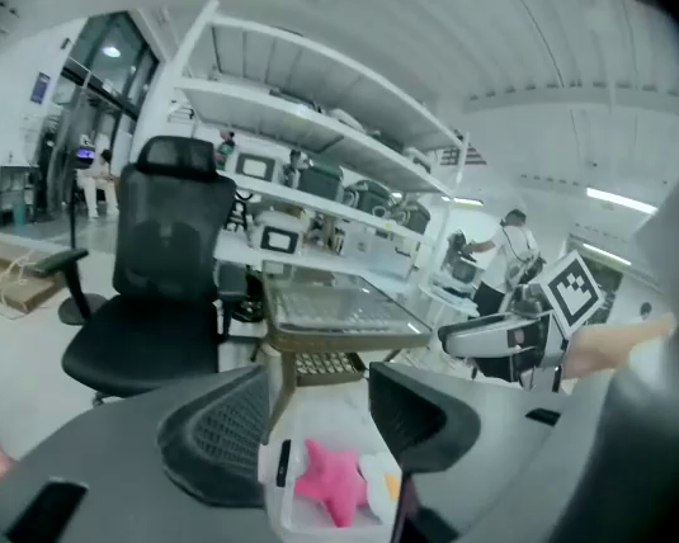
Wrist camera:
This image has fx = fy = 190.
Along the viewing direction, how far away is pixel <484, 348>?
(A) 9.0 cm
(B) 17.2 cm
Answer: B
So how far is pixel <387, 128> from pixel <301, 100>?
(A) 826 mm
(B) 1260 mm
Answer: A
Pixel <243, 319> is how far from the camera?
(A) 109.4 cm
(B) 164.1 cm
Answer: A
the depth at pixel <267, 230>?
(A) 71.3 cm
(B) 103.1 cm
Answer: B
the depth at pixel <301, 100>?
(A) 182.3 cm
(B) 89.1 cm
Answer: B
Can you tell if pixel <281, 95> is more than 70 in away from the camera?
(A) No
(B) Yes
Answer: A
